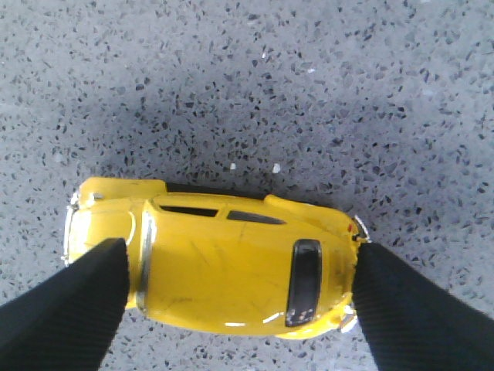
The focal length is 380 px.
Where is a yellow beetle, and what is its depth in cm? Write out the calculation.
Location: (221, 264)
Edges: (204, 330), (222, 194)
Size in the image = √((222 − 204)² + (330 − 194)²) = 137 px
Real size ≈ 4.1 cm
Depth = focal length × real size / size in the image = 380 × 4.1 / 137 = 11.4 cm
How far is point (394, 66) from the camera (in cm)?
13.8
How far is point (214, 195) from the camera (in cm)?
13.0
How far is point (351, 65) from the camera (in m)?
0.140
